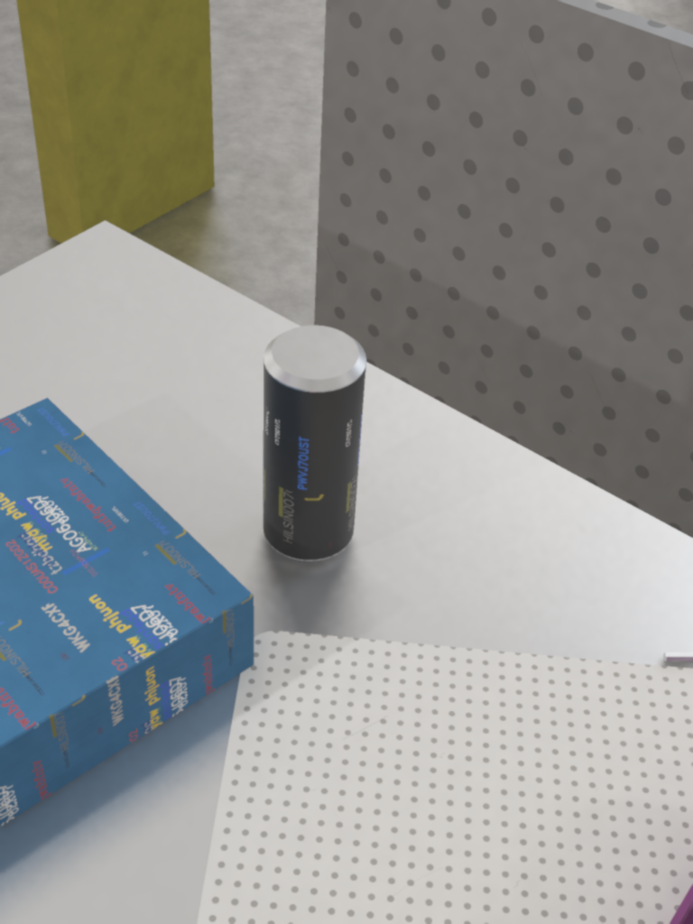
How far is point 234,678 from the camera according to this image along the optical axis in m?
0.656

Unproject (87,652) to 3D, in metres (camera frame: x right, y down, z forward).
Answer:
(-0.122, 0.090, 0.591)

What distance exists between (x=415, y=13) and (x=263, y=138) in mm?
1974

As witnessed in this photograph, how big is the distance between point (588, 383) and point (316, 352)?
51.9 cm

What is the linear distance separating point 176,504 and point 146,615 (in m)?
0.146

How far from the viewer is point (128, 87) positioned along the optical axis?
2417 millimetres

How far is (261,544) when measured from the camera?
2.382 feet

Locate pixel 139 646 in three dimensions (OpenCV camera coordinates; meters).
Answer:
(-0.098, 0.088, 0.595)

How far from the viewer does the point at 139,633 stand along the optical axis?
60.1 centimetres

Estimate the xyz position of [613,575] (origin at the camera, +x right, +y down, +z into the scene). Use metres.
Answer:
(0.153, 0.065, 0.721)

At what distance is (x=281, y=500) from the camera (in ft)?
2.253

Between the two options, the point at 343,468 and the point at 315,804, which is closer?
the point at 315,804

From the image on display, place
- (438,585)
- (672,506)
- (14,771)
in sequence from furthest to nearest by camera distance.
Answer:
1. (672,506)
2. (438,585)
3. (14,771)

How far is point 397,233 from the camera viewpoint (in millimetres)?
1163

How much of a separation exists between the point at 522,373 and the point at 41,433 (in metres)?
0.564

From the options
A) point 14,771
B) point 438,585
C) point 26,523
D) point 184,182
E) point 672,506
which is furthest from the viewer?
point 184,182

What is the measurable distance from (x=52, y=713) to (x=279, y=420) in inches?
7.33

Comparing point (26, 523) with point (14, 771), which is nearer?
point (14, 771)

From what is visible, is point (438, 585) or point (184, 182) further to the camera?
point (184, 182)

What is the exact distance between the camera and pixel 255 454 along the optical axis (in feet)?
2.565

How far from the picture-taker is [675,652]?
67.6 centimetres

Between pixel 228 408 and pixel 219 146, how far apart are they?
87.11 inches

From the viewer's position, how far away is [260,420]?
80.6cm
